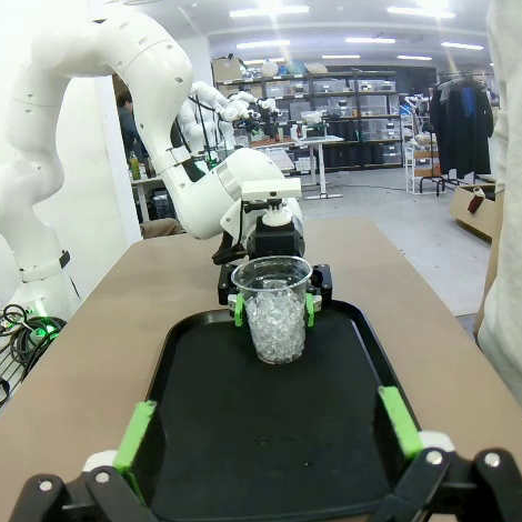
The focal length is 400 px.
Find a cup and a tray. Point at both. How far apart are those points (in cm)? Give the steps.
Cup: at (282, 301), depth ≈ 41.9 cm
Tray: at (272, 448), depth ≈ 32.8 cm
Gap across the image ≈ 12.4 cm
Depth gap = 41.9 − 32.8 = 9.1 cm
Straight-line distance = √(gap across the image² + depth gap²) = √(12.4² + 9.1²) = 15.4 cm
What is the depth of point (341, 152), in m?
5.857
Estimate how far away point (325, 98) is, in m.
5.578
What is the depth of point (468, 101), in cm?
330.7
